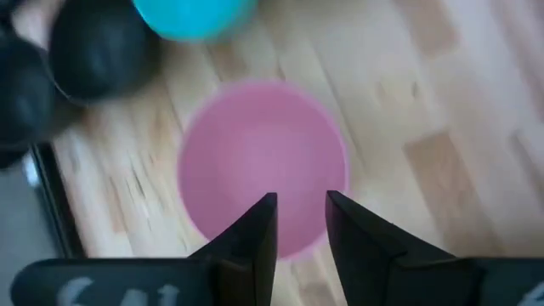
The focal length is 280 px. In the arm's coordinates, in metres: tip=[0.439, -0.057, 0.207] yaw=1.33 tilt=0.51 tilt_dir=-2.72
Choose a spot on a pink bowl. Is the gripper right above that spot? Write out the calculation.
Pink bowl: at (263, 145)
Spot straight below the gripper: (345, 180)
Error right in the picture: about -0.074 m
Error up in the picture: about 0.036 m
Picture right, in the arm's axes = (cos(yaw), sin(yaw)) = (cos(1.33), sin(1.33)) = (0.238, 0.971)
Picture up, in the arm's axes = (-sin(yaw), cos(yaw)) = (-0.971, 0.238)
Move = error right * picture right + error up * picture up = -0.074 * (0.238, 0.971) + 0.036 * (-0.971, 0.238) = (-0.053, -0.063) m
Target = tip + move = (0.439, -0.057) + (-0.053, -0.063) = (0.386, -0.120) m
Distance to move = sqrt((-0.053)^2 + (-0.063)^2) = 0.082 m
Lined up (within 0.02 m)? 0.082 >= 0.02, so no
